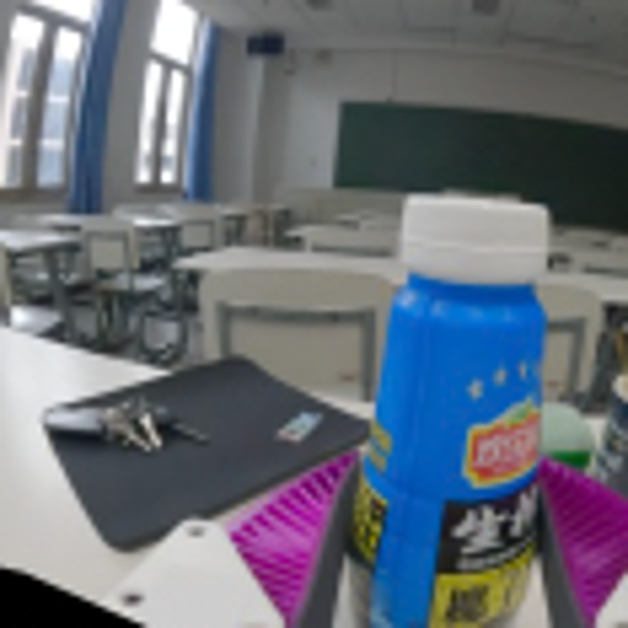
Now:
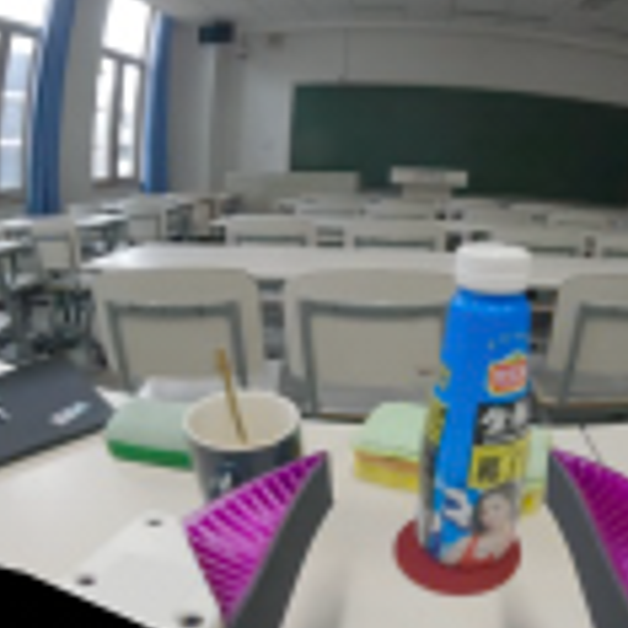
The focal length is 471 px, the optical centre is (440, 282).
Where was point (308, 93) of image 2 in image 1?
[355, 112]
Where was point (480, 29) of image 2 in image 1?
[528, 55]
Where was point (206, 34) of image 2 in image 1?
[255, 46]
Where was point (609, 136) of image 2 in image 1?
out of view
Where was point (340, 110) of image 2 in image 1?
[388, 130]
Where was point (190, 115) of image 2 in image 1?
[235, 126]
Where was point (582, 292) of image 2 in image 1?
out of view
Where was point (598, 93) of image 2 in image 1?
out of view
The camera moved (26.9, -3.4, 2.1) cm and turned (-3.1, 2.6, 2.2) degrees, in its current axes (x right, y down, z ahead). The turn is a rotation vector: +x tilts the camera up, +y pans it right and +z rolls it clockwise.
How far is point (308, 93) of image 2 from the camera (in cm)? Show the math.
Match in image 1: (355, 112)
Lens distortion: too large to triangulate
Depth ≈ 569.6 cm
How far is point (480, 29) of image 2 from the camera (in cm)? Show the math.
Match in image 1: (528, 55)
Lens distortion: too large to triangulate
Depth ≈ 553.8 cm
